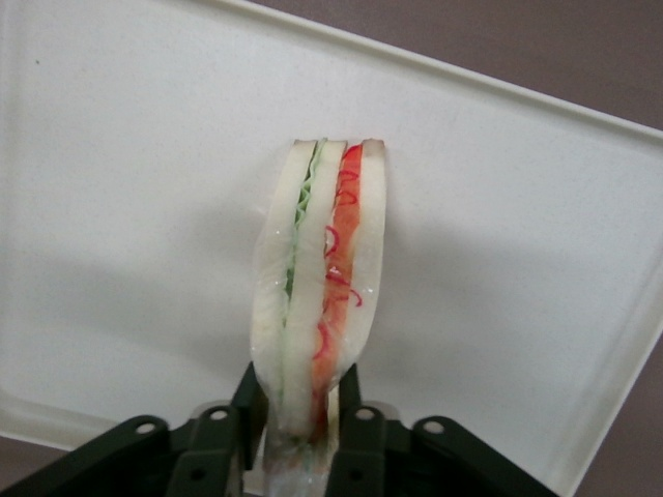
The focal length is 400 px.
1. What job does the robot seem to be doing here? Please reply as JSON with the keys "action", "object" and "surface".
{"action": "picking up or placing", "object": "sandwich", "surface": "white tray"}
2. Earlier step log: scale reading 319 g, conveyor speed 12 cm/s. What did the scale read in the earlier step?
319 g
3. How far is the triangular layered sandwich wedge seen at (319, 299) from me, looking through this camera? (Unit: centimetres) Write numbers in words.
fourteen centimetres
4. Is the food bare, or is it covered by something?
The food is wrapped in clear plastic film.
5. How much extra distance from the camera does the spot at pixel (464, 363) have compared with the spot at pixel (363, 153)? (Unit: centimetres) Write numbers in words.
five centimetres
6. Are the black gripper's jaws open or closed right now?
Closed on the sandwich
